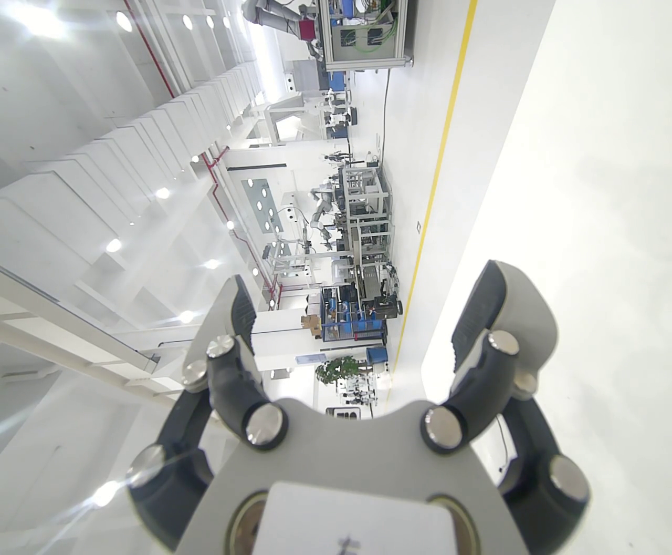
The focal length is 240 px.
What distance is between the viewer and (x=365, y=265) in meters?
4.619

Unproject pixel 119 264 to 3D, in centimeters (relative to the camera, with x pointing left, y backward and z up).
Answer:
(352.7, -348.6, -7.6)

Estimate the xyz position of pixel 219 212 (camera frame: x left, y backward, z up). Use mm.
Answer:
(3365, -5742, 1168)

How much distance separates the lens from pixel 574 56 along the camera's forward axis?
0.692ft

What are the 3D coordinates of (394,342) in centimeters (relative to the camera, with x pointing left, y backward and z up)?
(-77.8, -480.9, -171.5)

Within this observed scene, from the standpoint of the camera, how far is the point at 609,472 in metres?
0.212

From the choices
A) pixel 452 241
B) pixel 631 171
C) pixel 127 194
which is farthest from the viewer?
pixel 127 194

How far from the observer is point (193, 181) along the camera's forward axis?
4788mm

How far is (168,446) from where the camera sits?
0.209 feet

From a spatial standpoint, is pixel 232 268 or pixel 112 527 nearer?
pixel 112 527

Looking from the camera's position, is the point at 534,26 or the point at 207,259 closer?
the point at 534,26

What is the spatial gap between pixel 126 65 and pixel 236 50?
2.629 metres

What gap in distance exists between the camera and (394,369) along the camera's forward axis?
17.120 feet

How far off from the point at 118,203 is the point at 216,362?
4.214 meters

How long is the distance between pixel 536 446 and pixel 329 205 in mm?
4406

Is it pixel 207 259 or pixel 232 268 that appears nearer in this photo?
pixel 207 259

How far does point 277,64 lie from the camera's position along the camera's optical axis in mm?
5684

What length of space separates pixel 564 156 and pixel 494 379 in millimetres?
269

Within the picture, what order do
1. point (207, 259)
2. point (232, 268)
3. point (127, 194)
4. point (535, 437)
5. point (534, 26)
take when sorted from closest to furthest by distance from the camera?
point (535, 437) < point (534, 26) < point (127, 194) < point (207, 259) < point (232, 268)

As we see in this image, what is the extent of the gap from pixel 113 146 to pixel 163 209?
1.310m

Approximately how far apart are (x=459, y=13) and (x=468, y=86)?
48.8 cm

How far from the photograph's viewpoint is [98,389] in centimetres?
376.1

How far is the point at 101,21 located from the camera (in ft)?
10.083
